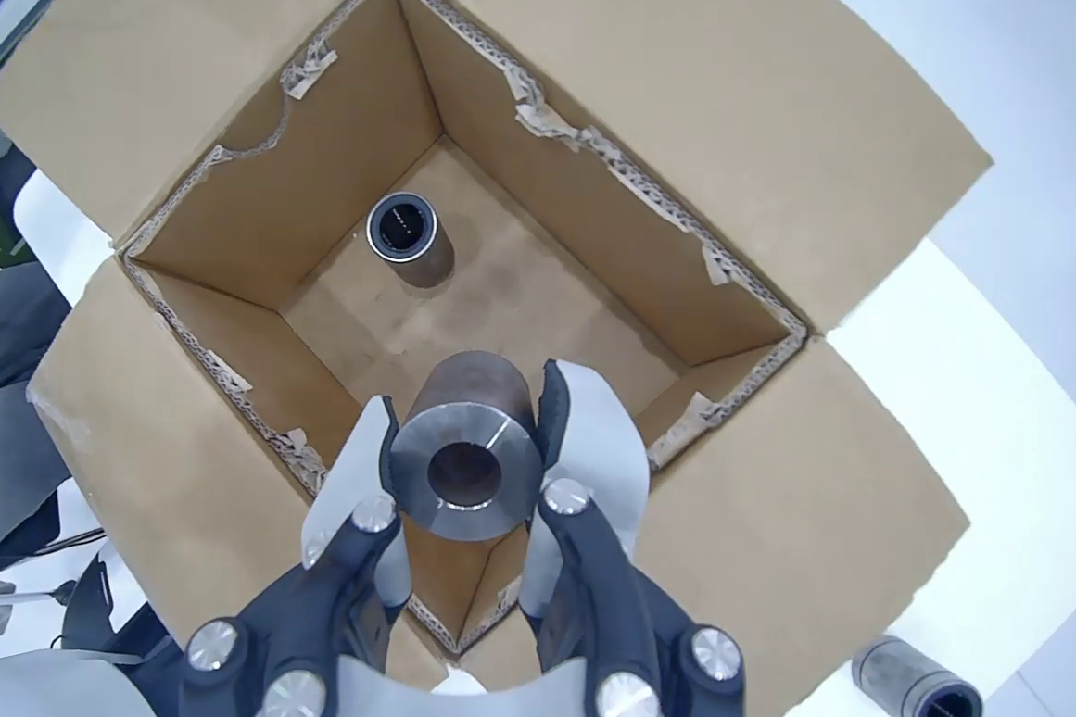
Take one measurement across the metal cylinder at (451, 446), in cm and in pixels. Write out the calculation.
Actual size: about 3.2 cm
Opposite edges: (392, 446), (535, 446)
Apparent size = 535 - 392 = 143 px
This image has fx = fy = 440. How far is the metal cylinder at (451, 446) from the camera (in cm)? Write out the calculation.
Depth = focal length * actual size / apparent size = 440 * 3.2 / 143 = 9.8 cm
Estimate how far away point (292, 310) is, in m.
0.40
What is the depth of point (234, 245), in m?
0.31
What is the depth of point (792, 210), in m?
0.19
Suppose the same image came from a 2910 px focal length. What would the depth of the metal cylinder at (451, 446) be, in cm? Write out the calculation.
Depth = focal length * actual size / apparent size = 2910 * 3.2 / 143 = 65.1 cm
